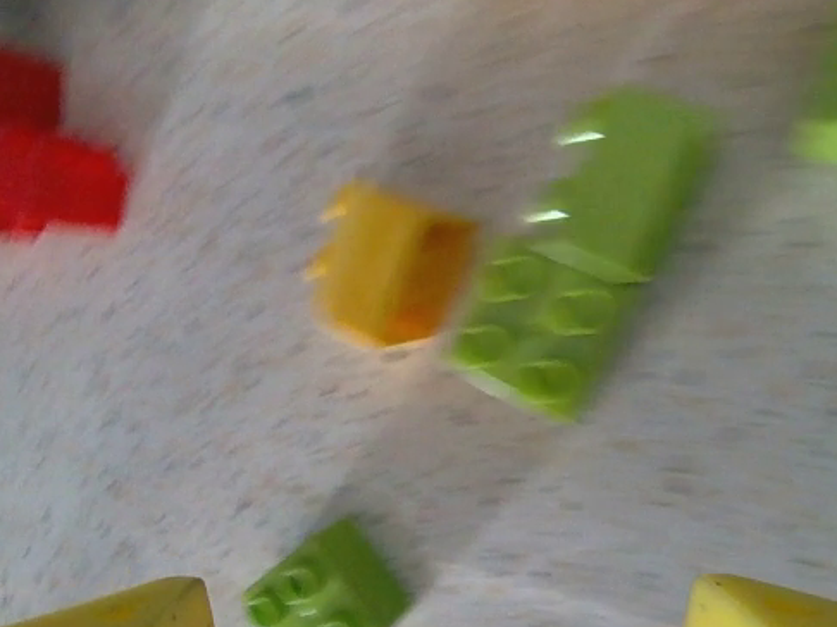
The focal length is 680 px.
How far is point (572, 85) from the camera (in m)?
0.152
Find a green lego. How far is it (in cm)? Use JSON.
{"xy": [328, 602], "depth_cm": 17.2}
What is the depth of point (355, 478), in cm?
18.7
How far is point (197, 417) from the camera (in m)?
0.208
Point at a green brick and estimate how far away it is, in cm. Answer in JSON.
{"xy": [539, 336], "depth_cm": 14.1}
